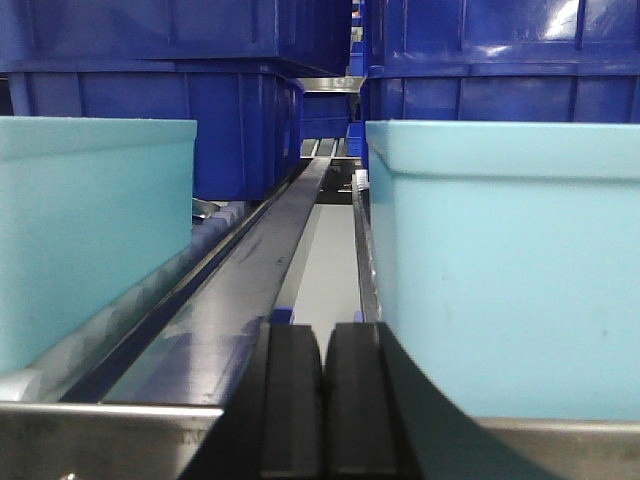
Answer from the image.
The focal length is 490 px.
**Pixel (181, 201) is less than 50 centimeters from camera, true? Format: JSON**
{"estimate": true}

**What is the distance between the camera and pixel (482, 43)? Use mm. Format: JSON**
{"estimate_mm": 589}

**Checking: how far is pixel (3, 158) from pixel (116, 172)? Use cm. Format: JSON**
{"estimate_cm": 8.7}

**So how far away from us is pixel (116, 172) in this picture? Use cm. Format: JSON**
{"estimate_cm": 27.7}

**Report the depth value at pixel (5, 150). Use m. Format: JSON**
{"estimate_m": 0.189}

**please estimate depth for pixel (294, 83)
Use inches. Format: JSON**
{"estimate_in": 30.8}

